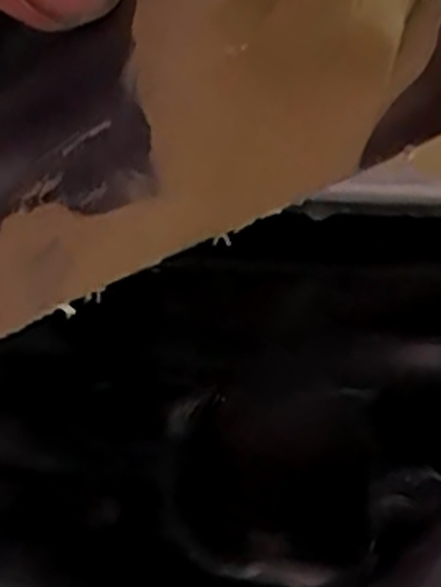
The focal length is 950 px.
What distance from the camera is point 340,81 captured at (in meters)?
0.15

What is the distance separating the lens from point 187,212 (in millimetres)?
172

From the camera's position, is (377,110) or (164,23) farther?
(164,23)

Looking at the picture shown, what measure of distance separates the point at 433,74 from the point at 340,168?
2.0 cm

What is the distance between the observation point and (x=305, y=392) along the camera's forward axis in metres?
0.29

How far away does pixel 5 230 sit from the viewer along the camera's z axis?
20.1 centimetres

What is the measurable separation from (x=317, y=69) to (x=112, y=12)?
0.165 ft

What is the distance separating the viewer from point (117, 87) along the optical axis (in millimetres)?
183

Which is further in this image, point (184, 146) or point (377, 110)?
point (184, 146)

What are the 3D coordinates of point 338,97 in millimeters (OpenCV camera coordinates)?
(19, -31, 152)

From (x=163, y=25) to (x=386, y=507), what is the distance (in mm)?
158

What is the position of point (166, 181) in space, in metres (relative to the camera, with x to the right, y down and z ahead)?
(-0.010, -0.020, 0.174)

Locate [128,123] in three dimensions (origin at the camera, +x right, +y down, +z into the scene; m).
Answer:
(-0.017, -0.032, 0.181)

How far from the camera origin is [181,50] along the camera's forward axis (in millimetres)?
174

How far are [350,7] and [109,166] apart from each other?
0.195 feet

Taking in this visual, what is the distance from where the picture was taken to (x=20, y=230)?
199mm

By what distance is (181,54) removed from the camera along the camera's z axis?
17.4 cm

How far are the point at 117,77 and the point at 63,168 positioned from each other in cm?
2.2

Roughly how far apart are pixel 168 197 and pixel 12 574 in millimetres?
208

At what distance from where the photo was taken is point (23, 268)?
0.20 m
